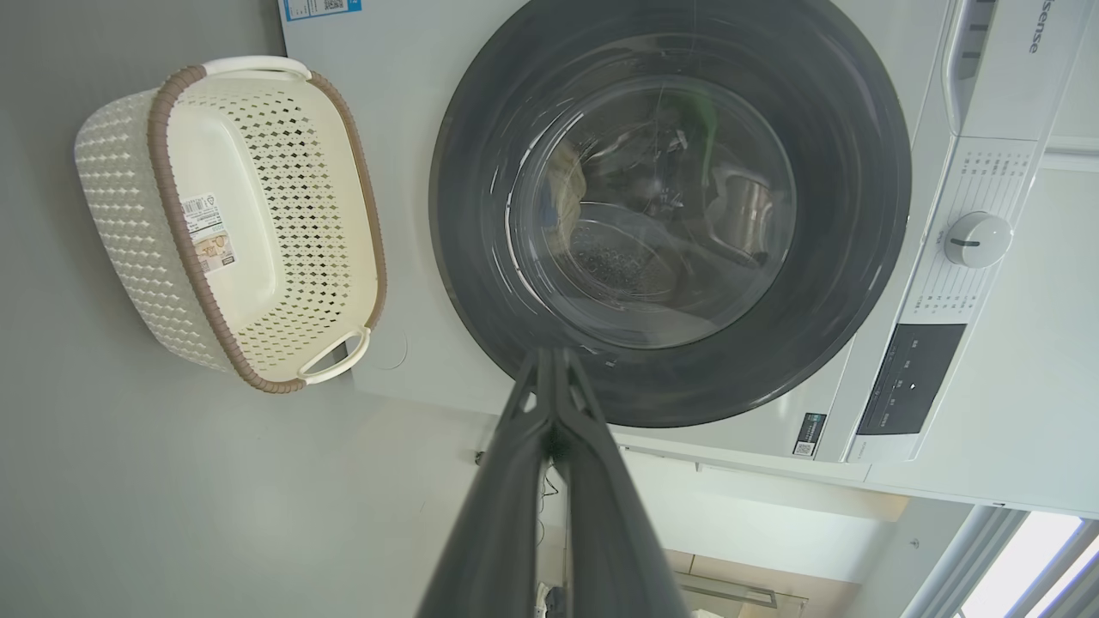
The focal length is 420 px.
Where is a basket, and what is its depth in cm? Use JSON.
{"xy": [223, 168], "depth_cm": 43.9}
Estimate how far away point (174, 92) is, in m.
0.268
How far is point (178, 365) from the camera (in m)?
0.416
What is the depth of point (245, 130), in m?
0.432
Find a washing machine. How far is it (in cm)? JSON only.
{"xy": [704, 183], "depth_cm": 45.7}
